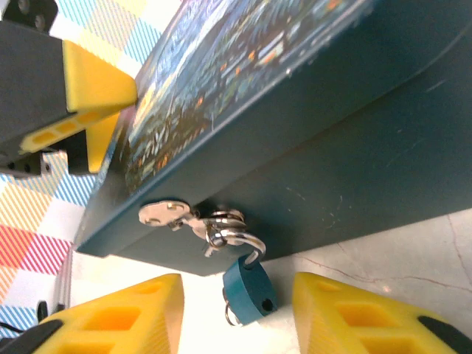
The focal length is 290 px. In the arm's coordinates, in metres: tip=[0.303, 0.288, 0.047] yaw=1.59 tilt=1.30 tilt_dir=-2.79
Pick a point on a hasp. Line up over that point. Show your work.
Hasp: at (188, 216)
Where the gripper would land: (309, 307)
Offset right in the picture ≈ 0.001 m
Offset up in the picture ≈ 0.017 m
Picture right, in the arm's axes = (cos(yaw), sin(yaw)) = (cos(1.59), sin(1.59)) = (-0.019, 1.000)
Picture up, in the arm's axes = (-sin(yaw), cos(yaw)) = (-1.000, -0.019)
Move = offset right · picture right + offset up · picture up = 0.001 · (-0.019, 1.000) + 0.017 · (-1.000, -0.019) = (-0.017, 0.001) m
Goal = tip + move = (0.303, 0.288) + (-0.017, 0.001) = (0.286, 0.289) m
Length of the move = √((-0.017)² + 0.001²) = 0.017 m
Lined up before the move (within 0.02 m)? 0.017 < 0.02, so yes
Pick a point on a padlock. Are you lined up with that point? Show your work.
Padlock: at (247, 289)
Where the gripper would land: (309, 307)
Offset right in the picture ≈ -0.012 m
Offset up in the picture ≈ 0.005 m
Picture right, in the arm's axes = (cos(yaw), sin(yaw)) = (cos(1.59), sin(1.59)) = (-0.019, 1.000)
Picture up, in the arm's axes = (-sin(yaw), cos(yaw)) = (-1.000, -0.019)
Move = offset right · picture right + offset up · picture up = -0.012 · (-0.019, 1.000) + 0.005 · (-1.000, -0.019) = (-0.005, -0.012) m
Goal = tip + move = (0.303, 0.288) + (-0.005, -0.012) = (0.298, 0.276) m
Length of the move = √((-0.005)² + (-0.012)²) = 0.013 m
Lined up (within 0.02 m)? 0.013 < 0.02, so yes
